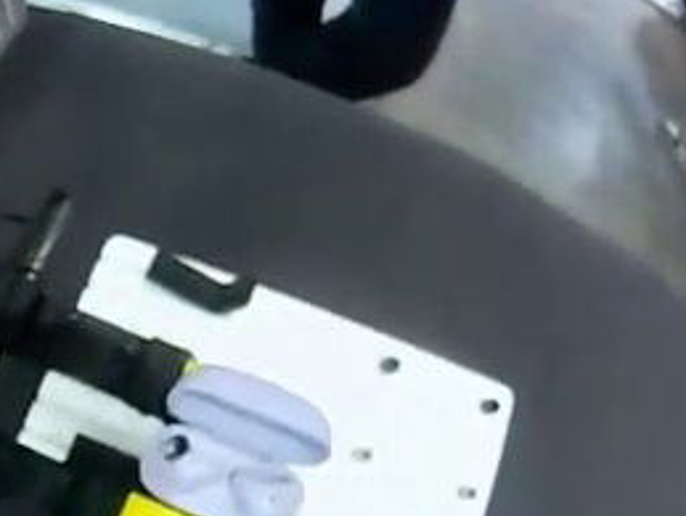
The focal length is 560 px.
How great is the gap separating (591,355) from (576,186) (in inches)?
46.95

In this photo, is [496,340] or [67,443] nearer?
[67,443]

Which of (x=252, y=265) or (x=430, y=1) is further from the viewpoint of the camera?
(x=430, y=1)

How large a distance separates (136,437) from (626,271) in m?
0.429

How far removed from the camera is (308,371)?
0.341 metres

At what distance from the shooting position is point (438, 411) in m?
0.355

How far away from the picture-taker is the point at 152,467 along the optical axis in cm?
14.0

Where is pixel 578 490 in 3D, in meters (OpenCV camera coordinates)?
(0.189, 0.159, 0.373)

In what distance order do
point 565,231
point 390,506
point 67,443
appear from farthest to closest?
point 565,231
point 390,506
point 67,443

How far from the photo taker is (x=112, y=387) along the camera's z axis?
156mm

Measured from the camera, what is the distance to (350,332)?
1.178 feet

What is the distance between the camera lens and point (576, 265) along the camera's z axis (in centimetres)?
44.8

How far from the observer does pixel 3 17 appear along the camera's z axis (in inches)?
14.25

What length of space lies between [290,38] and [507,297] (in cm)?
69.3

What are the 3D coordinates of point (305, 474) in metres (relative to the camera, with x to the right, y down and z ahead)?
(-0.018, 0.127, 0.315)

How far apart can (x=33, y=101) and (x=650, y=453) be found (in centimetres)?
56.6

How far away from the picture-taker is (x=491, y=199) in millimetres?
445

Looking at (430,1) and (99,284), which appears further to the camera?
(430,1)

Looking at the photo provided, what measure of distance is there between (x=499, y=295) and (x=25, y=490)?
35.2 cm

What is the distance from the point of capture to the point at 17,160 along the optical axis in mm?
347

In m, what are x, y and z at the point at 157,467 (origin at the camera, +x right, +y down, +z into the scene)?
(-0.049, 0.057, 0.140)

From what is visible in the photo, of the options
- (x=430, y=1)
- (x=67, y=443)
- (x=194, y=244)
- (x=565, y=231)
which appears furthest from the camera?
(x=430, y=1)

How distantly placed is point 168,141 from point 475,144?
3.808 feet
